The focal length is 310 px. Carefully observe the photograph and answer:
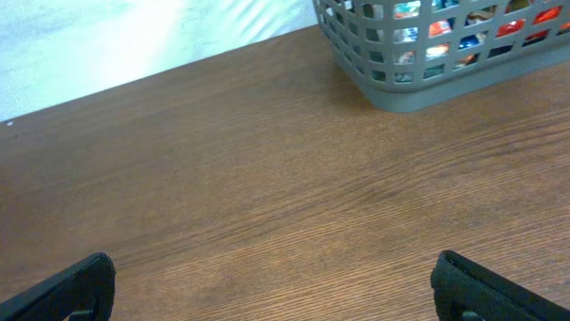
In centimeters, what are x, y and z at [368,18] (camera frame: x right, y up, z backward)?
(7.3, 12.4, -26.6)

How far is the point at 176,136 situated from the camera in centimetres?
41.2

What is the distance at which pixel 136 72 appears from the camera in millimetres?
576

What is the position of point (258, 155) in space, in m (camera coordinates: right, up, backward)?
(-0.031, 0.005, -0.349)

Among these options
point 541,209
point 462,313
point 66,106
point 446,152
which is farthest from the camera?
point 66,106

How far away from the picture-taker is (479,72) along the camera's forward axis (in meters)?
0.322

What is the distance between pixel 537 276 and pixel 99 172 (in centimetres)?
45.6

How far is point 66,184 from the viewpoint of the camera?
39.0cm

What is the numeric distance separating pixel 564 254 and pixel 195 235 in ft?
0.946

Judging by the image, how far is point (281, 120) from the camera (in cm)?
38.7

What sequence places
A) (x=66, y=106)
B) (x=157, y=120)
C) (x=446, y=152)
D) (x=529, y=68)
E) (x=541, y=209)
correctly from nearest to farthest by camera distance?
(x=541, y=209), (x=446, y=152), (x=529, y=68), (x=157, y=120), (x=66, y=106)

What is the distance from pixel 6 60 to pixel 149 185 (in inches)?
16.29

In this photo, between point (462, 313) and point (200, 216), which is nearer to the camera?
point (462, 313)

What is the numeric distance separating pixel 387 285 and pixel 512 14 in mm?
259

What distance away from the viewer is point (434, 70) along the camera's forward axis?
302 millimetres

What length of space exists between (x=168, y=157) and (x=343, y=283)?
263mm

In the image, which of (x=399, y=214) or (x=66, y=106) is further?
(x=66, y=106)

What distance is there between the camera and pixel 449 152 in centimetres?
29.3

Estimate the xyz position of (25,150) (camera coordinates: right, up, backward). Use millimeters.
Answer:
(-411, 16, -479)

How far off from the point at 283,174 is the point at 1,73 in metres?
0.564

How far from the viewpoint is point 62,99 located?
0.580 m

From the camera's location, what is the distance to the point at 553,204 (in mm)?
233

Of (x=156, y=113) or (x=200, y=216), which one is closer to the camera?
(x=200, y=216)
